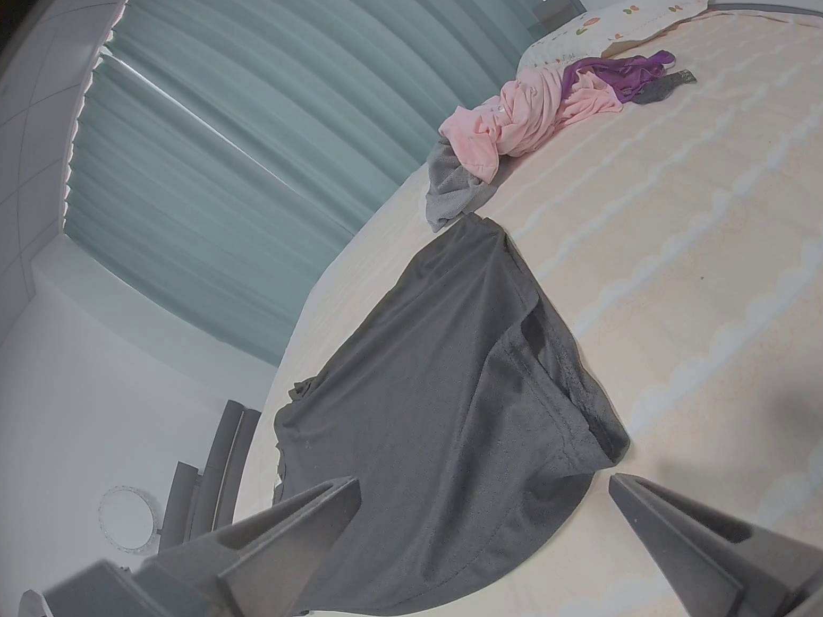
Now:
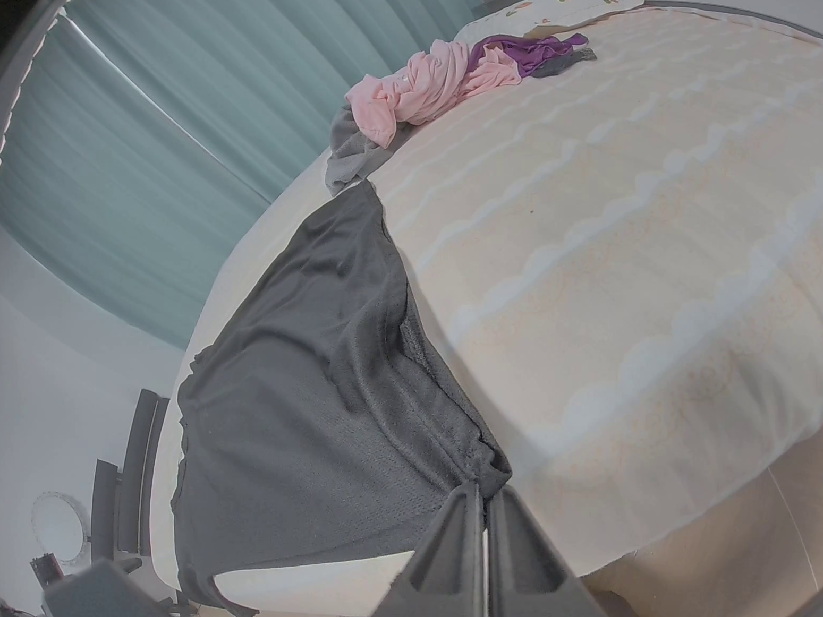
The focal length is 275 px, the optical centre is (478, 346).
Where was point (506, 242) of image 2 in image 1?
[681, 313]
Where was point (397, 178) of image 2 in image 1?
[517, 218]
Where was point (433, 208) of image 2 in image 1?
[577, 260]
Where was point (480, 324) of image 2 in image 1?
[670, 408]
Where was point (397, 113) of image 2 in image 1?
[498, 146]
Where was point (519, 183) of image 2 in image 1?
[676, 240]
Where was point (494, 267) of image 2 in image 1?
[675, 343]
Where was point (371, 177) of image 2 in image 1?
[481, 215]
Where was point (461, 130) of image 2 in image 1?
[576, 165]
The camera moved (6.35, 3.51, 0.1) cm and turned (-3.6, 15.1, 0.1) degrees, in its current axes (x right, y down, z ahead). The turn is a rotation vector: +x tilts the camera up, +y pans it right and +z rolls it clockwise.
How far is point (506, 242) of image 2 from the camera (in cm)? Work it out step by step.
Same point in image 1: (681, 313)
Lens distortion: too large to triangulate
Estimated depth ~ 16.5 cm
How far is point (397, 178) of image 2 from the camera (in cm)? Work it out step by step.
Same point in image 1: (517, 218)
Lens distortion: too large to triangulate
Estimated depth ~ 30.3 cm
